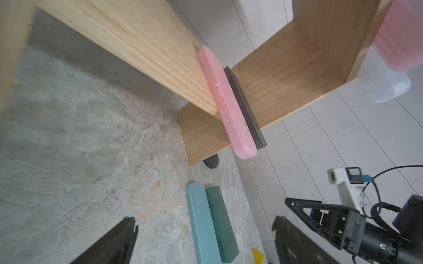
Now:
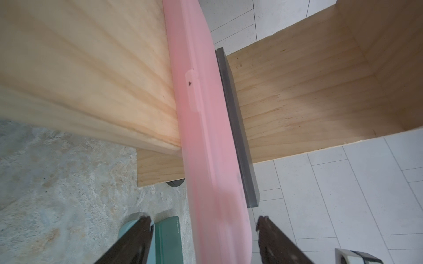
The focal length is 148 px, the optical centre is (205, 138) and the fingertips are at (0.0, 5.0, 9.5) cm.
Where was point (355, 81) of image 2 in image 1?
[312, 62]
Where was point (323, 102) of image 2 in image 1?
[295, 80]
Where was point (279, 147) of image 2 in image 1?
[274, 113]
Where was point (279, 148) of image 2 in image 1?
[275, 114]
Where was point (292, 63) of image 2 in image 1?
[272, 61]
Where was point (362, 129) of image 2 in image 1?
[320, 89]
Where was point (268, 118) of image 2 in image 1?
[264, 99]
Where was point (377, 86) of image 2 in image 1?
[325, 61]
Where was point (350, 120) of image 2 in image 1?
[313, 85]
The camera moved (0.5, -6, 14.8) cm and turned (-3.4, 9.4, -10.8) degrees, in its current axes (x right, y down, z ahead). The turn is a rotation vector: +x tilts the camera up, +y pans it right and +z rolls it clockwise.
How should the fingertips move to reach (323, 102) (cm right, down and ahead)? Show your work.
In image 1: (295, 80)
Lens distortion: small
Corrected for the turn = (295, 80) rotated by (3.4, -9.4, 10.8) degrees = (275, 90)
Parallax in x = 275 - 323 = -48 px
Pixels from centre = 275 - 205 = 70 px
Depth = (focal length * move right - pixels from centre * move ahead) / parallax = (148 * 0.5 - 70 * 14.8) / (-48) = (74 - 1036) / (-48) = -962 / (-48) = 20.0 cm
Right of the camera ≈ 16.0 cm
Down from the camera ≈ -4.6 cm
From the fingertips = (right, down, depth) - fingertips = (16.0, -4.6, 20.0) - (0.0, 5.0, 9.5) = (16.0, -9.6, 10.5) cm
Between the fingers? no
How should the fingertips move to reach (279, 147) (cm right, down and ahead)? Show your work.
In image 1: (274, 113)
Lens distortion: small, but non-square pixels can throw off triangulation
Estimated depth ≈ 21.2 cm
Right of the camera = (x - centre x) * depth / focal length = (279 - 205) * 21.2 / 148 = 10.6 cm
Down from the camera = (y - centre y) * depth / focal length = (147 - 138) * 21.2 / 148 = 1.3 cm
From the fingertips = (right, down, depth) - fingertips = (10.6, 1.3, 21.2) - (0.0, 5.0, 9.5) = (10.6, -3.7, 11.7) cm
Between the fingers? no
